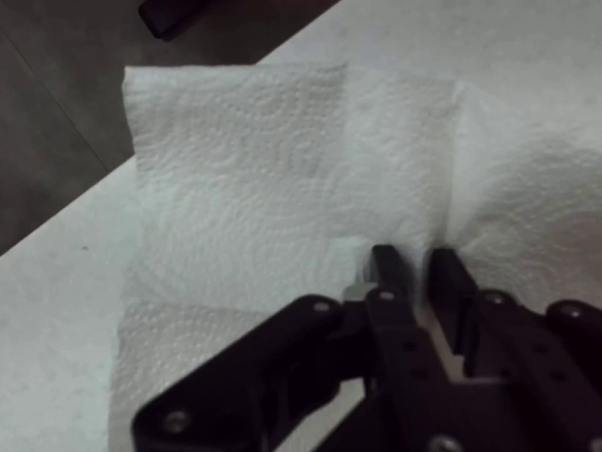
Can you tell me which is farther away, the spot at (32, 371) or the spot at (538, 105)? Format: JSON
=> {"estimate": "spot at (32, 371)"}
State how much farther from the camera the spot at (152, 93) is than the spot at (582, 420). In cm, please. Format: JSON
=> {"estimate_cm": 9.5}
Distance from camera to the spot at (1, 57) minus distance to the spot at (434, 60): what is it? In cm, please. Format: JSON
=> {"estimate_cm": 90.5}
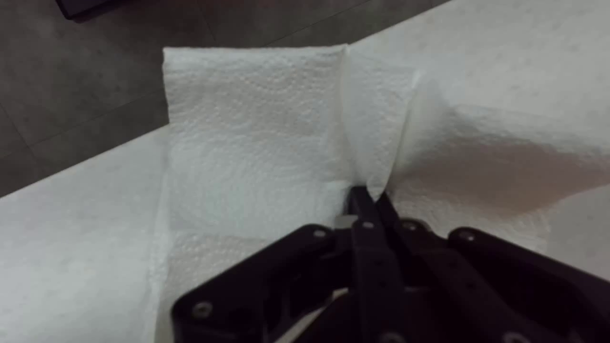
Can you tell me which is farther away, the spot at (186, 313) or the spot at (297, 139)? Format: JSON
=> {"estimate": "spot at (297, 139)"}
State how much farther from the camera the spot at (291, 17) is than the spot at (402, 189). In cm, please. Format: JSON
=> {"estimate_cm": 80.7}
